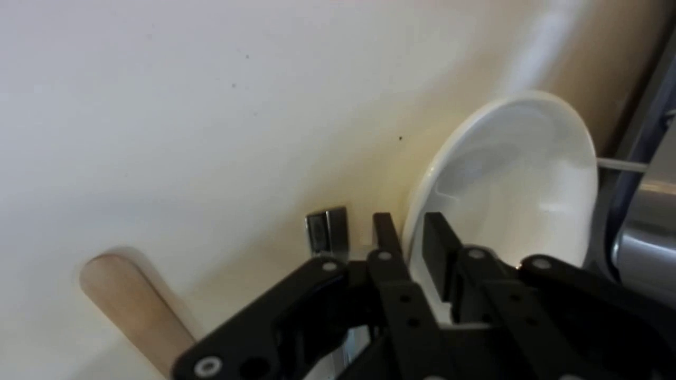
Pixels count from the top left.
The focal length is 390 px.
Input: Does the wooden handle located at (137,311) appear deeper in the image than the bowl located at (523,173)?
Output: No
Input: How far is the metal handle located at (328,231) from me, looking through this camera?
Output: 16.7 centimetres
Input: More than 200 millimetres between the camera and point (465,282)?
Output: No
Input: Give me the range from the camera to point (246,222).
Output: 14.9 centimetres
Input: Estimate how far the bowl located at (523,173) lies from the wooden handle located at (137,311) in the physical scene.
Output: 18.0 centimetres
